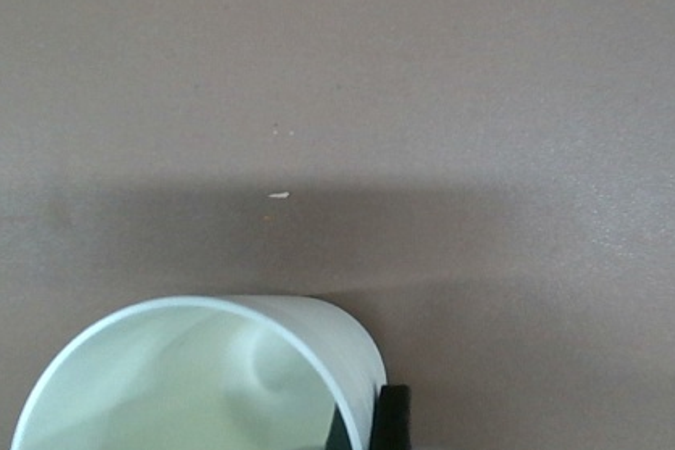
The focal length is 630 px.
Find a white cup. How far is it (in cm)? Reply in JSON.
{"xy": [176, 387], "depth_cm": 18.5}
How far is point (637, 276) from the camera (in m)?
0.195
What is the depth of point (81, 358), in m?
0.142
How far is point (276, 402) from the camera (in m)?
0.203
